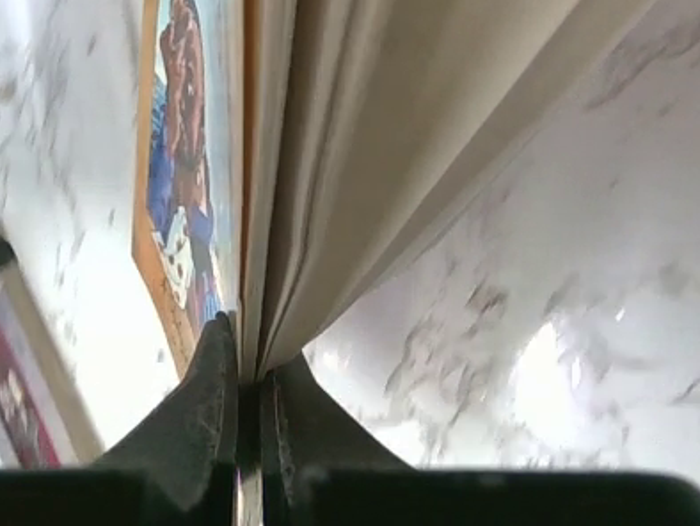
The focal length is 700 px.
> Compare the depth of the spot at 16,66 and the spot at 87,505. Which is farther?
spot at 16,66
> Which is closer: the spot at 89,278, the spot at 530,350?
spot at 530,350
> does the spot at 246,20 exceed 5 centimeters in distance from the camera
yes
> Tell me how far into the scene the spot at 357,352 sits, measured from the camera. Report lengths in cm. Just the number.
24.6
